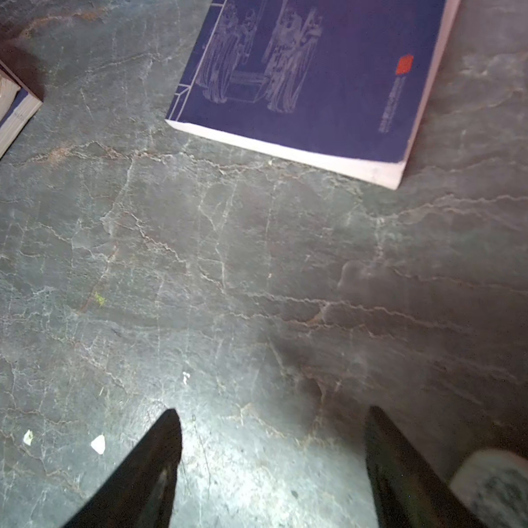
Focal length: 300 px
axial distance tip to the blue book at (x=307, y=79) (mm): 104
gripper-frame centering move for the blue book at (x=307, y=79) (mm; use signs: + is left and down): -16, -97
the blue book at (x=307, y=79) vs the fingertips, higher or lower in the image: higher
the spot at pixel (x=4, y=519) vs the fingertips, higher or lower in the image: lower
